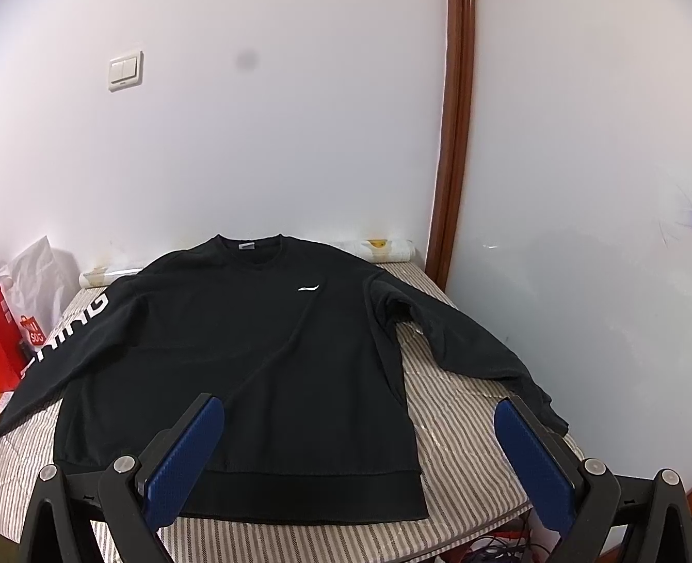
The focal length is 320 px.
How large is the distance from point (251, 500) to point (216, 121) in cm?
77.7

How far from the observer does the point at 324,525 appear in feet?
0.954

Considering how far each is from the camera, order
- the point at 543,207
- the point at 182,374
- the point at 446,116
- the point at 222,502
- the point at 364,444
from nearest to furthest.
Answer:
the point at 222,502 → the point at 364,444 → the point at 182,374 → the point at 543,207 → the point at 446,116

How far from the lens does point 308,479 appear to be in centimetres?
33.3

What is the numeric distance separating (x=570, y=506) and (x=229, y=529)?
378 millimetres

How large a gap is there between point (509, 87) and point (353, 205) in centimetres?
55.0

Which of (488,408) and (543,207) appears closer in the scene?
(488,408)

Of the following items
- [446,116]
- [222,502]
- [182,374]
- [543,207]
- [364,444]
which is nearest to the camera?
[222,502]

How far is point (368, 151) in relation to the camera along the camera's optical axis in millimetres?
809

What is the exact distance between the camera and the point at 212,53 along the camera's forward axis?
0.577 metres

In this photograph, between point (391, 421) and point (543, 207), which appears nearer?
point (391, 421)

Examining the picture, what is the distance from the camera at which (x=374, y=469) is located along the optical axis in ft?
1.132

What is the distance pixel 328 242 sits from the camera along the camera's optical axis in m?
0.879

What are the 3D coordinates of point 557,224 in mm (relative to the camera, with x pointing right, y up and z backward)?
(447, 127, -556)

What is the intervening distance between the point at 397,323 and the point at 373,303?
2.45 inches

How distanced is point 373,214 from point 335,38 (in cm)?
52.0

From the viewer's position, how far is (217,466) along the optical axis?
13.37 inches

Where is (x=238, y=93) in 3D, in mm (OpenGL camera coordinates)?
(-268, 465, -647)

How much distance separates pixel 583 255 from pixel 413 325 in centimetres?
38.4

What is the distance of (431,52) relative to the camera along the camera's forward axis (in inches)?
28.29

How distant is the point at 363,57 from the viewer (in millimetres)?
686

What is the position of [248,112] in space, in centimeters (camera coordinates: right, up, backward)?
(-24.3, 41.8, -67.6)
